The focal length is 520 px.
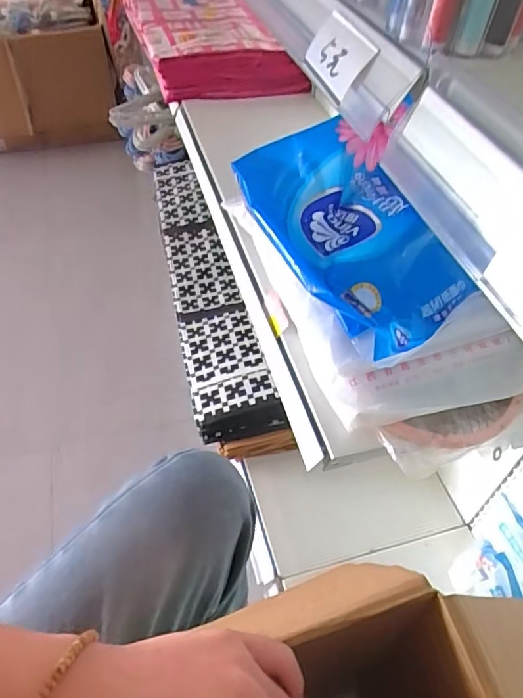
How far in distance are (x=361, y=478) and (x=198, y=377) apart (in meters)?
0.362

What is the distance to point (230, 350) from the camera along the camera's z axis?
3.393 ft

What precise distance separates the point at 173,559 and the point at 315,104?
1072 mm

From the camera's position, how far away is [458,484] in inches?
36.07

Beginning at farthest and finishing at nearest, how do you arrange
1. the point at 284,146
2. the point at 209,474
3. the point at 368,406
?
the point at 284,146
the point at 368,406
the point at 209,474

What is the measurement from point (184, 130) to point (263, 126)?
18.5 centimetres

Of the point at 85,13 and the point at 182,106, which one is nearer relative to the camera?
the point at 182,106

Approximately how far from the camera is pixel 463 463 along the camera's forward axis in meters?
0.902

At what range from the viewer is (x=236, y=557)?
0.439 meters

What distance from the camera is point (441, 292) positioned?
58.8 cm

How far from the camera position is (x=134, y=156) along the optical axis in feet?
5.245

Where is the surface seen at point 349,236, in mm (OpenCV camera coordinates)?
(107, -137, 632)

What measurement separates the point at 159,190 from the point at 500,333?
1.106m

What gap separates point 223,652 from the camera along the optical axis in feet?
0.829

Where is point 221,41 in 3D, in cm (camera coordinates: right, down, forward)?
(-8.7, -67.2, 113.6)

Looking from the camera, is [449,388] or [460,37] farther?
[449,388]

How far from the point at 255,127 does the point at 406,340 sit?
32.53 inches

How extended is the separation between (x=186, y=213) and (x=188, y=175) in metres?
0.129

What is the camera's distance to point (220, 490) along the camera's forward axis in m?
0.442

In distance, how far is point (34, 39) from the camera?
181.3cm

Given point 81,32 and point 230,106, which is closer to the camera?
point 230,106

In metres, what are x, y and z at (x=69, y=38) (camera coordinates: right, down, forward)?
(-0.657, -1.065, 1.785)

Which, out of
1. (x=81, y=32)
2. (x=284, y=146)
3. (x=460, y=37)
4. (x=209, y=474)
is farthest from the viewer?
(x=81, y=32)
